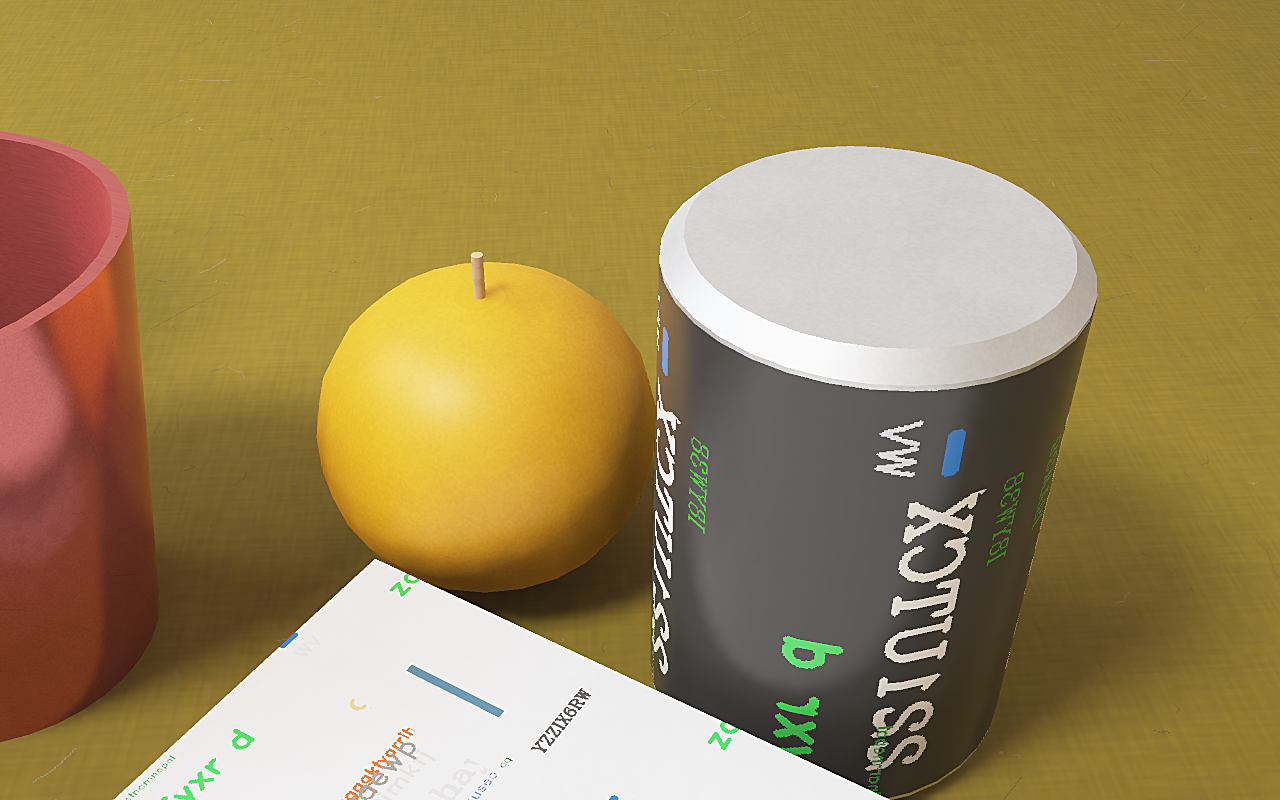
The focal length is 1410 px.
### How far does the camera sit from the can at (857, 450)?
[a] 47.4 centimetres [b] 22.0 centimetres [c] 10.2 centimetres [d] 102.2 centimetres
[b] 22.0 centimetres

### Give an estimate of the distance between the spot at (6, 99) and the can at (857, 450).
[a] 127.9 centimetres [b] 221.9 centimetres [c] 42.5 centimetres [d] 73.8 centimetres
[c] 42.5 centimetres

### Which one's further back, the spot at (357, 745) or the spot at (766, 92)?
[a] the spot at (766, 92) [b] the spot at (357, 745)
[a] the spot at (766, 92)

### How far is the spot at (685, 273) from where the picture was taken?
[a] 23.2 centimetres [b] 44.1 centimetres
[a] 23.2 centimetres

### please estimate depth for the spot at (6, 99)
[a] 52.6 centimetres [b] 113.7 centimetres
[a] 52.6 centimetres

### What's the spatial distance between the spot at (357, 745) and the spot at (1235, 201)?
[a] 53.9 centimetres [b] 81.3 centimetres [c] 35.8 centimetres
[c] 35.8 centimetres

